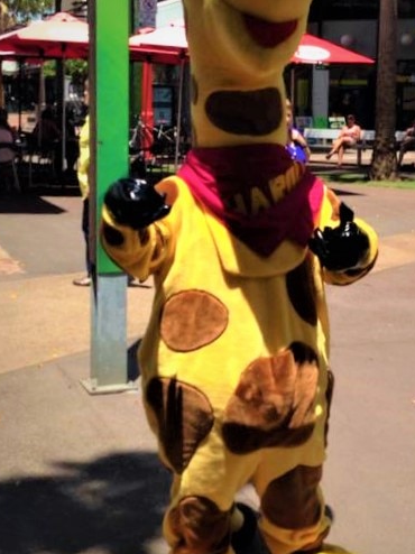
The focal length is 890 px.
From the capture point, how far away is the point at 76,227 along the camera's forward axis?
11.7m

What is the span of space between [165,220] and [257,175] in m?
0.32

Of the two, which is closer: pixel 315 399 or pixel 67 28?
pixel 315 399

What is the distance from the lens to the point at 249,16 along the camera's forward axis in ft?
8.23

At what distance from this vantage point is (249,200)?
8.97ft

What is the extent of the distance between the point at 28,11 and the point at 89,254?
45.9m

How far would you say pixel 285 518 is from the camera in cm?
294

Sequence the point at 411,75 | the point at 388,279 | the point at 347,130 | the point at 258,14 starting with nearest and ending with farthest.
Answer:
the point at 258,14
the point at 388,279
the point at 347,130
the point at 411,75

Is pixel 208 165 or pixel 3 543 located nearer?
pixel 208 165

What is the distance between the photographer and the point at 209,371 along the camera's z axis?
2.71m

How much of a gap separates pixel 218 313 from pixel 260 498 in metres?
0.70

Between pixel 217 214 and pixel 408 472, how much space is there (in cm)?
211

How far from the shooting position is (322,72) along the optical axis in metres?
32.2

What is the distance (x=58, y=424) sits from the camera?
496 cm

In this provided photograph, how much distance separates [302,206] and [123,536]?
1.69 metres

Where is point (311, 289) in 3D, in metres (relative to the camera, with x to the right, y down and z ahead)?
(0.34, 0.04, 2.87)

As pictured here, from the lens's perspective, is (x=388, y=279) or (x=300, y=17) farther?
(x=388, y=279)

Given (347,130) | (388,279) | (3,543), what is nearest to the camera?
(3,543)

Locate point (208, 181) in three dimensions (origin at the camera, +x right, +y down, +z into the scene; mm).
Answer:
(2, -301, 2779)

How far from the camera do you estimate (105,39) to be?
4.65m

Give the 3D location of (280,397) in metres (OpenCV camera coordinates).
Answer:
(0.23, 0.37, 2.71)

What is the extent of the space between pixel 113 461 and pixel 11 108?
5488 cm

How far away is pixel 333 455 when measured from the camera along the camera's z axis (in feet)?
14.6
